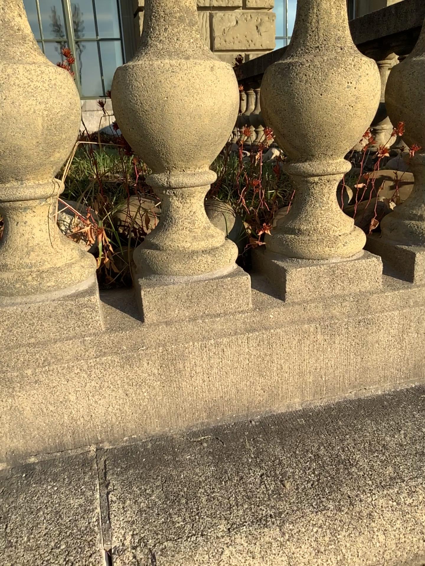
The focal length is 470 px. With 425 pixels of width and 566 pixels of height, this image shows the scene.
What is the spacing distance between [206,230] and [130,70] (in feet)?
0.90

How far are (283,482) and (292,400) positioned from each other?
178 mm

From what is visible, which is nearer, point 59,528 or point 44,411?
point 59,528

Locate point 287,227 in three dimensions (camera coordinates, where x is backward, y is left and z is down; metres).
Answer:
(-0.88, -0.14, -0.09)

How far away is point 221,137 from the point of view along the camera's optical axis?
0.76 meters

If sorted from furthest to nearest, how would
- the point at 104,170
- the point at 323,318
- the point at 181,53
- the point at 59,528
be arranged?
the point at 104,170 > the point at 323,318 > the point at 181,53 > the point at 59,528

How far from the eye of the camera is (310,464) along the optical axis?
2.42 feet

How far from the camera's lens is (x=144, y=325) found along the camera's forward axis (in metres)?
0.77

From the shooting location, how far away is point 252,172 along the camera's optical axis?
1.01 meters

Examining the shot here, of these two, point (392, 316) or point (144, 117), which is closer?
point (144, 117)

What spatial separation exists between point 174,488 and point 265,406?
0.23m

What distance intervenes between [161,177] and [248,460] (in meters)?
0.49

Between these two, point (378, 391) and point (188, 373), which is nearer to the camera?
point (188, 373)

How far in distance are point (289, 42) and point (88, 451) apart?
0.77 m

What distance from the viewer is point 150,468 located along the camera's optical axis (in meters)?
0.74

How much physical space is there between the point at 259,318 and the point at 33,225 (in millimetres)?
398

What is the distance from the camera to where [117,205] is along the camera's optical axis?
987 millimetres

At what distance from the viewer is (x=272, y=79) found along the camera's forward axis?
2.58 feet

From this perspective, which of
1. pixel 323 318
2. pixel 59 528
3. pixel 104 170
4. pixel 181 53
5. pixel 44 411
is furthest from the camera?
pixel 104 170

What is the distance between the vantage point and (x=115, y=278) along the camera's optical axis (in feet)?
3.05

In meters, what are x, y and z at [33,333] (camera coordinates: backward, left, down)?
(-0.73, 0.28, 0.09)

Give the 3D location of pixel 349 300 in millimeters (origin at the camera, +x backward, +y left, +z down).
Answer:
(-854, -250, 43)

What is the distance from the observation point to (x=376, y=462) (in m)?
0.75
